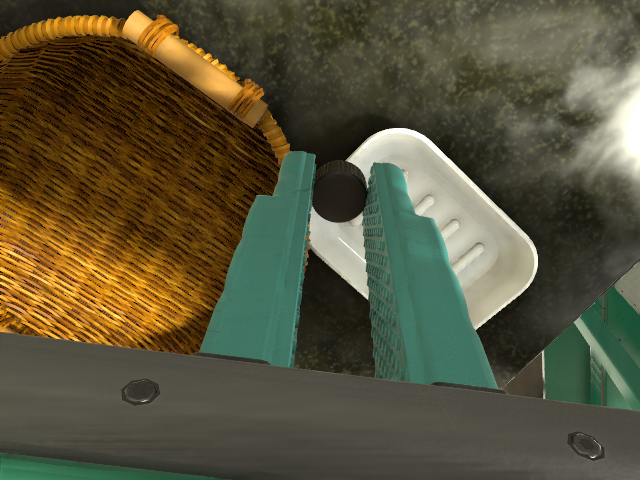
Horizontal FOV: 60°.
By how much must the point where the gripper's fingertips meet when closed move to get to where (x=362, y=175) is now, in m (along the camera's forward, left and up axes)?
(0.000, -0.009, 0.005)

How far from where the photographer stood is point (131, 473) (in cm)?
6.0

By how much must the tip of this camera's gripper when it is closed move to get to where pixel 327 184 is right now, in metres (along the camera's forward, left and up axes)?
(-0.007, 0.005, 0.001)

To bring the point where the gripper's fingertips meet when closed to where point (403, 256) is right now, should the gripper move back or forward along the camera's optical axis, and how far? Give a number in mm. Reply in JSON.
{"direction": "back", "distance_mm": 70}

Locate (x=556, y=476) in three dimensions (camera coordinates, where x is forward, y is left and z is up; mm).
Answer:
(68, -29, -29)

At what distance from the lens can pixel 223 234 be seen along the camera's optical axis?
1.105ft

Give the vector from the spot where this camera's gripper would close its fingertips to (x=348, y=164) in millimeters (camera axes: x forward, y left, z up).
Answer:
(-2, -3, 8)

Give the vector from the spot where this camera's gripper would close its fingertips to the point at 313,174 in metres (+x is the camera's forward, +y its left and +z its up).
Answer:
(-0.020, 0.009, 0.003)

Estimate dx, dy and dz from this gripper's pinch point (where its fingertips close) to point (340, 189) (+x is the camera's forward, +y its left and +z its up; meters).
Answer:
(-0.007, 0.000, -0.001)

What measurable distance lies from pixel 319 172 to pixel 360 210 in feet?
0.068

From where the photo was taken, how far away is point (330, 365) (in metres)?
0.371

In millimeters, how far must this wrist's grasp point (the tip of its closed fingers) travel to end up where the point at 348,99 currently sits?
115

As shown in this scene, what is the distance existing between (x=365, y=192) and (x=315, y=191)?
18mm

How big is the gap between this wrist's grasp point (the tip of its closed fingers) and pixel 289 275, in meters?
0.089

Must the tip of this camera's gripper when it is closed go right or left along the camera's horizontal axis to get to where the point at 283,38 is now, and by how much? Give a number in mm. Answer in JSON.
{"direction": "left", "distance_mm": 27}

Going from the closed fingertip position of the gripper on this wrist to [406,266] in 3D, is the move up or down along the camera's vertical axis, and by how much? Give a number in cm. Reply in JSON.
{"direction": "down", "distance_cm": 2.6}

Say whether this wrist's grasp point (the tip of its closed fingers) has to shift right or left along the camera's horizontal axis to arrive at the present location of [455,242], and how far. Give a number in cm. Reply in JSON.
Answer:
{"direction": "right", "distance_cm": 7.2}

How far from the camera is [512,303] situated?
13.47 inches

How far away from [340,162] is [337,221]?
0.022m

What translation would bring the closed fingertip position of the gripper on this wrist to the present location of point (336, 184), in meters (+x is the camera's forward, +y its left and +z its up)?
(-0.008, 0.001, 0.001)
